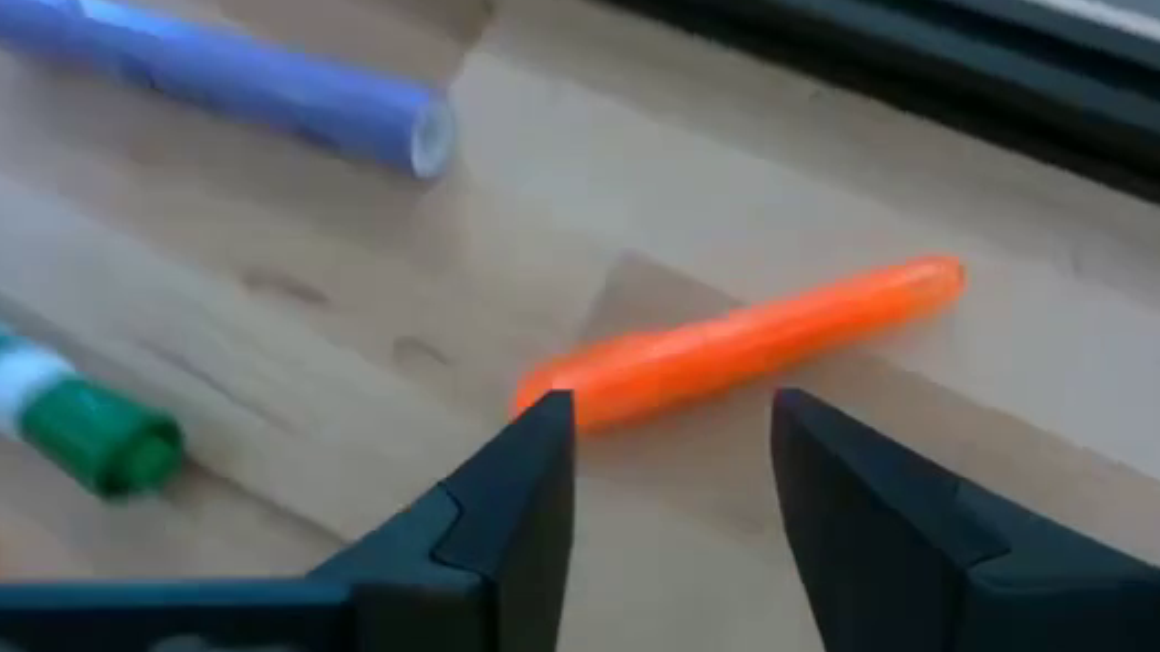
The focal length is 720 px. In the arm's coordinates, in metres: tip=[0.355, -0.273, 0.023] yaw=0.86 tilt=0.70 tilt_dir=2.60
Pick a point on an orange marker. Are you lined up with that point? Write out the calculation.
Orange marker: at (745, 343)
Spot straight below the gripper: (695, 452)
Offset right in the picture ~ 0.011 m
Offset up in the picture ~ 0.020 m
Picture right, in the arm's axes = (cos(yaw), sin(yaw)) = (cos(0.86), sin(0.86)) = (0.652, 0.758)
Picture up, in the arm's axes = (-sin(yaw), cos(yaw)) = (-0.758, 0.652)
Move = offset right * picture right + offset up * picture up = 0.011 * (0.652, 0.758) + 0.020 * (-0.758, 0.652) = (-0.008, 0.021) m
New position = tip + move = (0.355, -0.273) + (-0.008, 0.021) = (0.347, -0.252) m
Distance to move = sqrt((-0.008)**2 + 0.021**2) = 0.022 m
Lined up (within 0.02 m)? 0.022 >= 0.02, so no
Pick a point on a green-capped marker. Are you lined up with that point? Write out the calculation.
Green-capped marker: at (49, 403)
Spot straight below the gripper: (695, 452)
Offset right in the picture ~ -0.124 m
Offset up in the picture ~ 0.008 m
Picture right, in the arm's axes = (cos(yaw), sin(yaw)) = (cos(0.86), sin(0.86)) = (0.652, 0.758)
Picture up, in the arm's axes = (-sin(yaw), cos(yaw)) = (-0.758, 0.652)
Move = offset right * picture right + offset up * picture up = -0.124 * (0.652, 0.758) + 0.008 * (-0.758, 0.652) = (-0.087, -0.089) m
New position = tip + move = (0.355, -0.273) + (-0.087, -0.089) = (0.268, -0.362) m
Distance to move = sqrt((-0.087)**2 + (-0.089)**2) = 0.124 m
Lined up (within 0.02 m)? 0.124 >= 0.02, so no
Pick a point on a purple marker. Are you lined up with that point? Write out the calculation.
Purple marker: at (215, 74)
Spot straight below the gripper: (695, 452)
Offset right in the picture ~ -0.101 m
Offset up in the picture ~ 0.078 m
Picture right, in the arm's axes = (cos(yaw), sin(yaw)) = (cos(0.86), sin(0.86)) = (0.652, 0.758)
Picture up, in the arm's axes = (-sin(yaw), cos(yaw)) = (-0.758, 0.652)
Move = offset right * picture right + offset up * picture up = -0.101 * (0.652, 0.758) + 0.078 * (-0.758, 0.652) = (-0.125, -0.026) m
New position = tip + move = (0.355, -0.273) + (-0.125, -0.026) = (0.230, -0.299) m
Distance to move = sqrt((-0.125)**2 + (-0.026)**2) = 0.128 m
Lined up (within 0.02 m)? 0.128 >= 0.02, so no
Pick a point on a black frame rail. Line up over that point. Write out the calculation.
Black frame rail: at (979, 45)
Spot straight below the gripper: (695, 452)
Offset right in the picture ~ 0.061 m
Offset up in the picture ~ 0.082 m
Picture right, in the arm's axes = (cos(yaw), sin(yaw)) = (cos(0.86), sin(0.86)) = (0.652, 0.758)
Picture up, in the arm's axes = (-sin(yaw), cos(yaw)) = (-0.758, 0.652)
Move = offset right * picture right + offset up * picture up = 0.061 * (0.652, 0.758) + 0.082 * (-0.758, 0.652) = (-0.022, 0.100) m
New position = tip + move = (0.355, -0.273) + (-0.022, 0.100) = (0.333, -0.173) m
Distance to move = sqrt((-0.022)**2 + 0.100**2) = 0.102 m
Lined up before the move (within 0.02 m)? 0.102 >= 0.02, so no
